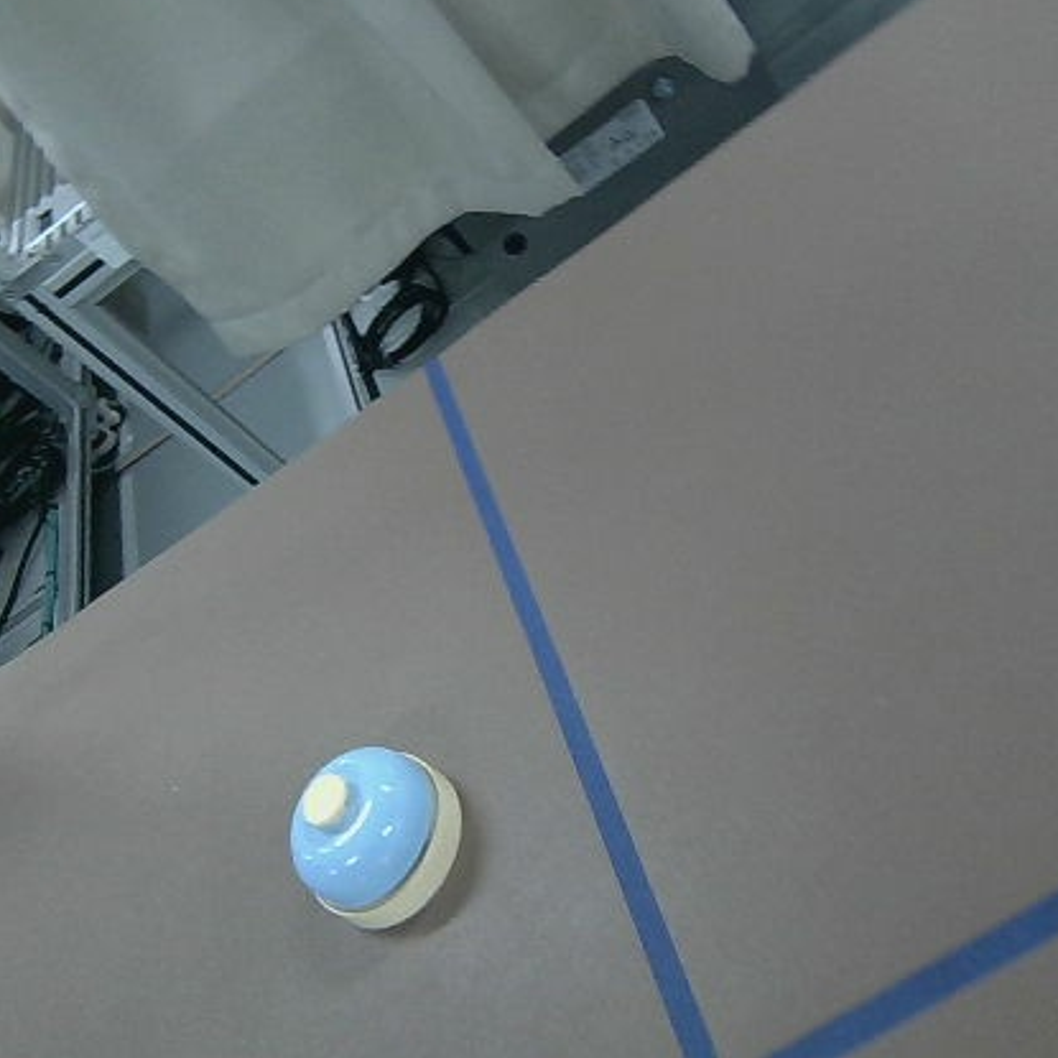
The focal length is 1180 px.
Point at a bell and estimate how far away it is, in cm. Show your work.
Location: (376, 834)
Edges: (329, 912), (419, 761)
Size in pixels = √((419 − 329)² + (912 − 761)²) = 176 px
True size ≈ 6.3 cm
Distance from the camera = focal length × true size / size in pixels = 1180 × 6.3 / 176 = 42.2 cm
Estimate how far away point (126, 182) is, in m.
1.125
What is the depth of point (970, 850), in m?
0.352
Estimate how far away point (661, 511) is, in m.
0.498
